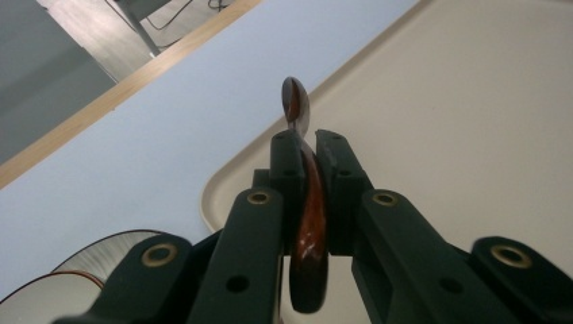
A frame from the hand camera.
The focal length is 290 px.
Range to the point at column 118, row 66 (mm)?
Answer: 1960 mm
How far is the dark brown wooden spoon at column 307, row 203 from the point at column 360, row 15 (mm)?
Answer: 335 mm
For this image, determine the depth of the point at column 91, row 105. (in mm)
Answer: 454 mm
